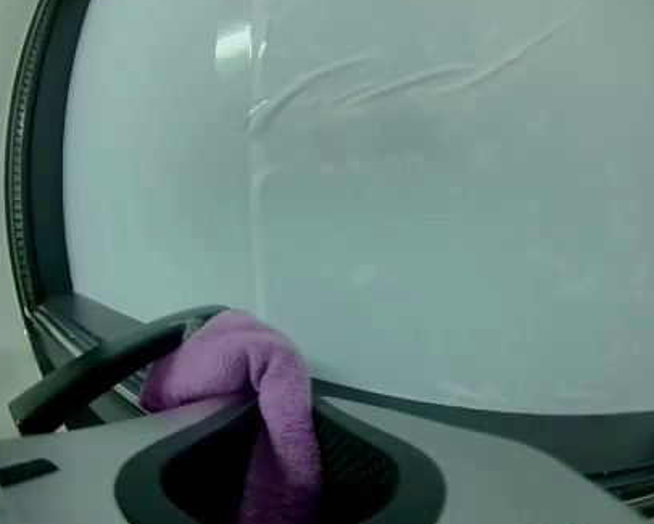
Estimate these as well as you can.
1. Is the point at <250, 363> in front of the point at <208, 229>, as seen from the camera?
yes
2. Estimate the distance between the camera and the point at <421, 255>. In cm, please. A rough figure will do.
14 cm
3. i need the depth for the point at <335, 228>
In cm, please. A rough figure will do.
15 cm
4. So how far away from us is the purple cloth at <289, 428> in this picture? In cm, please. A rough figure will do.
9 cm
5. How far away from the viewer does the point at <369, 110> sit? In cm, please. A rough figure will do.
13 cm
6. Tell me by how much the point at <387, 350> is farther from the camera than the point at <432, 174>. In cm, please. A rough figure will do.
2 cm
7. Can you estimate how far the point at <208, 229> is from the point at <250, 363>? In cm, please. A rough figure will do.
12 cm
